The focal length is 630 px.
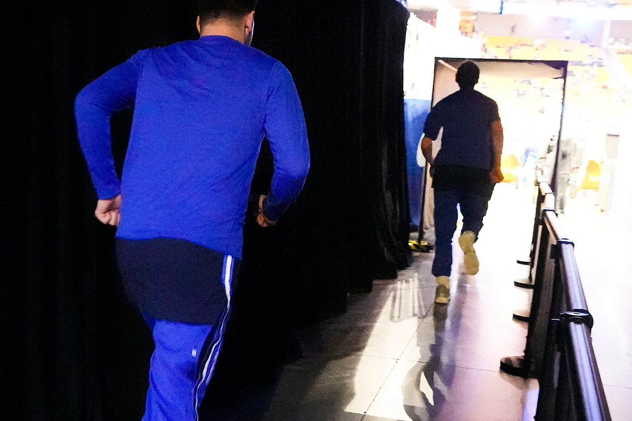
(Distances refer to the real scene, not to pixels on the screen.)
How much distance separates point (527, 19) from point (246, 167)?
716 inches

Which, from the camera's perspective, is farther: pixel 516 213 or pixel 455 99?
pixel 516 213

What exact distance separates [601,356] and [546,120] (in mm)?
10848

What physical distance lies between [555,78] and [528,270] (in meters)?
2.55

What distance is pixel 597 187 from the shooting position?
1370cm

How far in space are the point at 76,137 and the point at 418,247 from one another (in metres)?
5.49

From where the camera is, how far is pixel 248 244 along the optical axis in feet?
10.9

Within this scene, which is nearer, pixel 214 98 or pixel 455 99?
pixel 214 98

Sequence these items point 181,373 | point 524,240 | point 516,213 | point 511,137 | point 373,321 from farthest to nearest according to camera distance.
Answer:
point 511,137, point 516,213, point 524,240, point 373,321, point 181,373

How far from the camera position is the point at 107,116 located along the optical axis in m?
2.10

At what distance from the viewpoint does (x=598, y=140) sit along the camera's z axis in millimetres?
16191

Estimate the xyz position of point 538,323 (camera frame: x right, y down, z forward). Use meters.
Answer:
(1.33, 0.68, 3.60)

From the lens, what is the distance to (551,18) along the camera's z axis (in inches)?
689

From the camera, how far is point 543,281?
3.53m

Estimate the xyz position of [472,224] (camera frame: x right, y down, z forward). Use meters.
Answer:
(1.33, 0.12, 5.24)

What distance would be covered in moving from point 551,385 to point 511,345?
2.14 meters

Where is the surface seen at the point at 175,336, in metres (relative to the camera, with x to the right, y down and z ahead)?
(-0.39, 0.36, 1.87)

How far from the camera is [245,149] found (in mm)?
1919

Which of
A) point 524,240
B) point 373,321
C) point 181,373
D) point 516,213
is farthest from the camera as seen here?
point 516,213

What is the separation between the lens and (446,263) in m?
5.13

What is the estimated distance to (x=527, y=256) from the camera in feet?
24.3

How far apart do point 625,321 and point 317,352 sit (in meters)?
2.78

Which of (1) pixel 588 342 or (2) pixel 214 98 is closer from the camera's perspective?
(1) pixel 588 342
